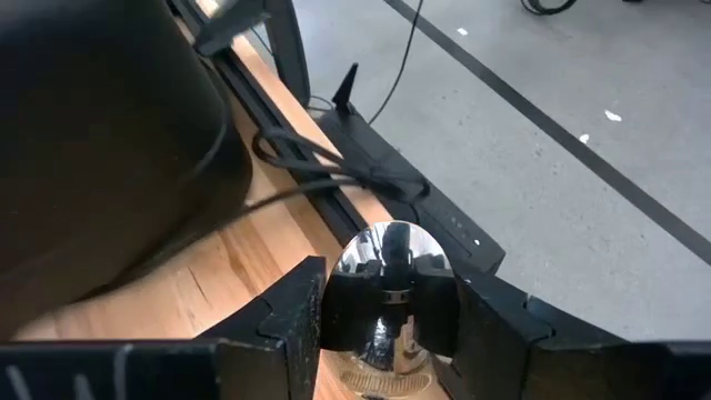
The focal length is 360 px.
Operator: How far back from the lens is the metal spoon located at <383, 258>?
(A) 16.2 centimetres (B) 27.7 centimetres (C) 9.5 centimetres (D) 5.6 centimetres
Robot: (C) 9.5 centimetres
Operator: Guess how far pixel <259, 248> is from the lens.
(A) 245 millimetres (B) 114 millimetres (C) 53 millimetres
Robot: (A) 245 millimetres
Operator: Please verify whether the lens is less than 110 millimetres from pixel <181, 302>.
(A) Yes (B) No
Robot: (B) No
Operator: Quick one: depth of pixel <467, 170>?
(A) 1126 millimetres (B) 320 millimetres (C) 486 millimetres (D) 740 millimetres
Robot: (A) 1126 millimetres
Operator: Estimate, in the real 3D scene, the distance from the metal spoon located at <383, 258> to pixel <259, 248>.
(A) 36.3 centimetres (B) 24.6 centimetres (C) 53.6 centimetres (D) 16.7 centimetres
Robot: (D) 16.7 centimetres
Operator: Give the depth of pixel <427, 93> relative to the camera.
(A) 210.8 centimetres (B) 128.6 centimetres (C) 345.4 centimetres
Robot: (B) 128.6 centimetres
